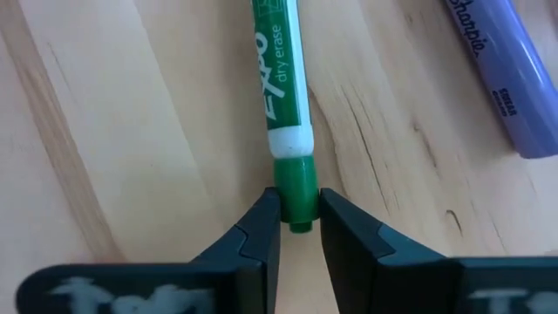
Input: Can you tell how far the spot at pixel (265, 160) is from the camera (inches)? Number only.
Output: 4.8
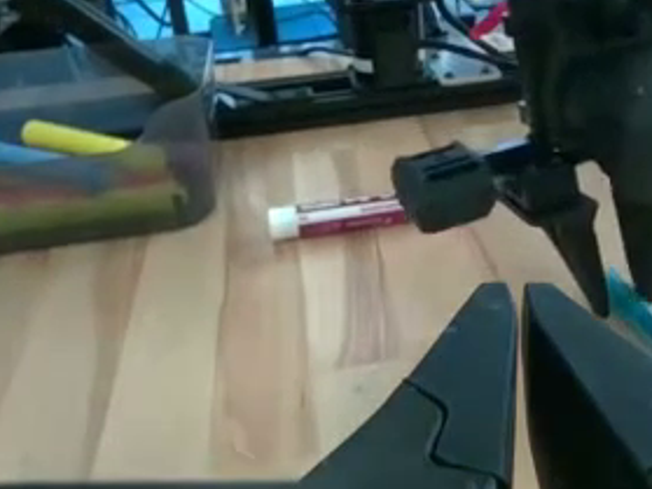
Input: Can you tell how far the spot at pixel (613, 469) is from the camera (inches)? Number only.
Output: 2.6
